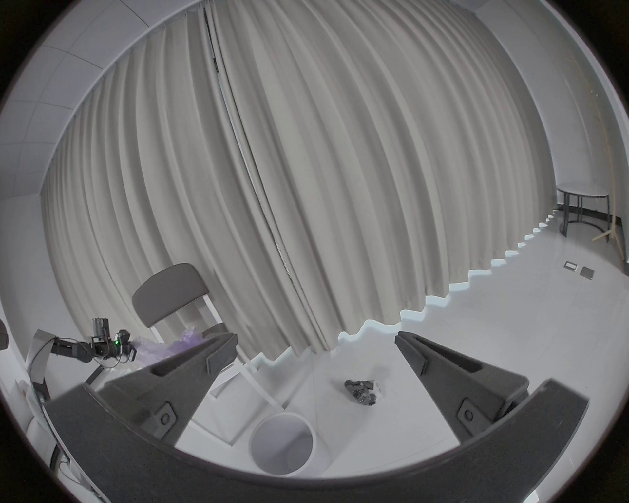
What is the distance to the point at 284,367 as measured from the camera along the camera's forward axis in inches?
35.89

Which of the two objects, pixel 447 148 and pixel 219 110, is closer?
pixel 219 110

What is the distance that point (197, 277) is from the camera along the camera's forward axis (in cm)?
75.9

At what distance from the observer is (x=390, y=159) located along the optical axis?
68.7cm

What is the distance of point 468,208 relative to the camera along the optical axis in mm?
785

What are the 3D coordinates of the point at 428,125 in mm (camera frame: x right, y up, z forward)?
(613, 680, 671)

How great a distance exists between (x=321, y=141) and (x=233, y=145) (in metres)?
0.41

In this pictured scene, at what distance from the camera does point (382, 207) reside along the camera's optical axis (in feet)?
2.56

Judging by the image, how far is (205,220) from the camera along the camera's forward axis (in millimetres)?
768

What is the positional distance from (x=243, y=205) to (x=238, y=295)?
1.569 feet

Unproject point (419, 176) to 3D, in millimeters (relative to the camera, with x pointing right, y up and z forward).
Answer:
(533, 386, 734)

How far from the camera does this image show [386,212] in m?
0.79

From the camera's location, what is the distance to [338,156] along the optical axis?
0.70 metres

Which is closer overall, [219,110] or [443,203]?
[219,110]

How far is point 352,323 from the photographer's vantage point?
0.94 meters

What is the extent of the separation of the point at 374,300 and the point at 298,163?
2.703 feet

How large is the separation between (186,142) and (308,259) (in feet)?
3.02

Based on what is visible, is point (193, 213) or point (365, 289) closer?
point (193, 213)

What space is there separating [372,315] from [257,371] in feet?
2.68

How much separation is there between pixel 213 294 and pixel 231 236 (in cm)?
37.1

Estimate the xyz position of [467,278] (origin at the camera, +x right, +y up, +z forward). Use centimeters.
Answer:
(104.2, -17.9, 89.8)
